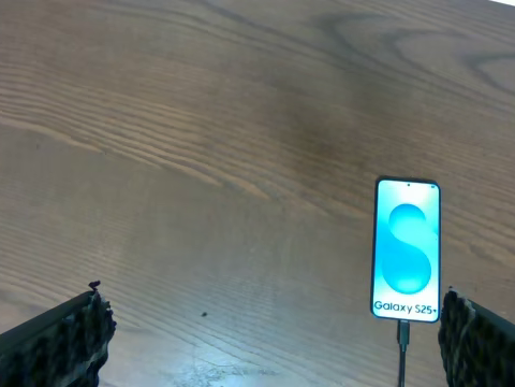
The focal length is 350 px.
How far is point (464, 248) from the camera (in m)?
0.403
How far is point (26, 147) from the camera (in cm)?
43.6
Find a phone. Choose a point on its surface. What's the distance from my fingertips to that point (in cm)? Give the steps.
Where the fingertips would meet: at (275, 317), depth ≈ 9.5 cm
Phone: at (407, 248), depth ≈ 39.5 cm
Forward = object depth − fingertip depth = 39.5 − 9.5 = 30.0 cm
Right of the fingertips ≈ 14.6 cm
Down from the fingertips ≈ 2.9 cm
Distance = √(forward² + right² + down²) = √(30.0² + 14.6² + 2.9²) = 33.5 cm
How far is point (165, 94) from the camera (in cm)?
45.0
